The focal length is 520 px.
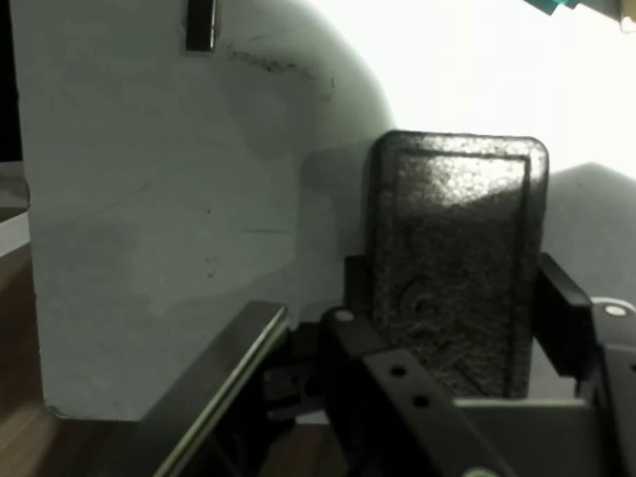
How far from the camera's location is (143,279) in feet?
0.661

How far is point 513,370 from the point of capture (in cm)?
14.4

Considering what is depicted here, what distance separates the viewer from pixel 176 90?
18.9 centimetres

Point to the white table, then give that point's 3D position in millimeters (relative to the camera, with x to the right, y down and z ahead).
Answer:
(141, 155), at (-64, -31, 196)

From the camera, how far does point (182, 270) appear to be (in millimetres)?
198

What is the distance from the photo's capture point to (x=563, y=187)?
170 millimetres

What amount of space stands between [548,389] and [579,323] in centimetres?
5.7

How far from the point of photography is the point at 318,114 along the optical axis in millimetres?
180

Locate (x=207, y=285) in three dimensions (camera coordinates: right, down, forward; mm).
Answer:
(-41, 17, 197)

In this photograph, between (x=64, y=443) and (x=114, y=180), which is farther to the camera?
(x=64, y=443)

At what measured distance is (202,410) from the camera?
92mm

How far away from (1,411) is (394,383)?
0.517m

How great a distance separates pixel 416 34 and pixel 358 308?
0.096m

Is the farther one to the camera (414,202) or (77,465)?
(77,465)

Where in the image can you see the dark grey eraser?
(458,185)

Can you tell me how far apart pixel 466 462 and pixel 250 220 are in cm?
13.4

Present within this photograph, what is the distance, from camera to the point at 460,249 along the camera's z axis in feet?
0.485

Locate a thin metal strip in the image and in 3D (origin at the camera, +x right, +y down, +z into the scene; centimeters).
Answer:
(201,13), at (-3.9, -7.6, 18.0)

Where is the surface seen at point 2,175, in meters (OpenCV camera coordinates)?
(-0.722, -0.145, 1.256)
